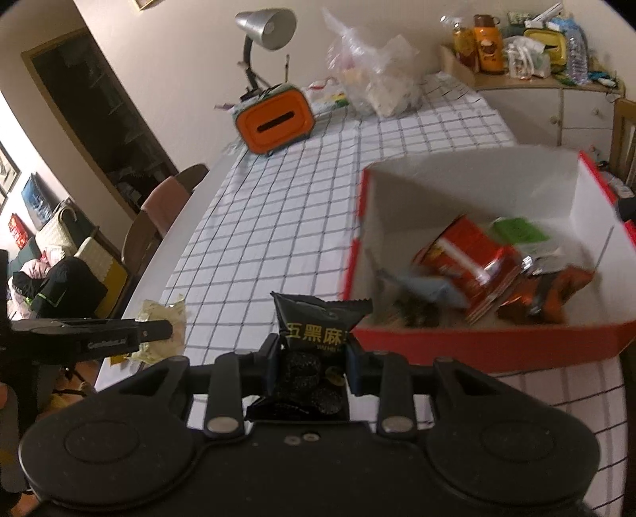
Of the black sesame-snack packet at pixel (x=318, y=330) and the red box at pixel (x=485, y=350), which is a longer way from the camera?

the red box

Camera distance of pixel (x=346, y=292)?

~0.226m

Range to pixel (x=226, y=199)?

~0.648m

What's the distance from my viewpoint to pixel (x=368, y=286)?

~0.276m

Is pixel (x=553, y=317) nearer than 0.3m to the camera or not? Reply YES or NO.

YES

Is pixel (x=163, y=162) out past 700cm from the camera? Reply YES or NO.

NO

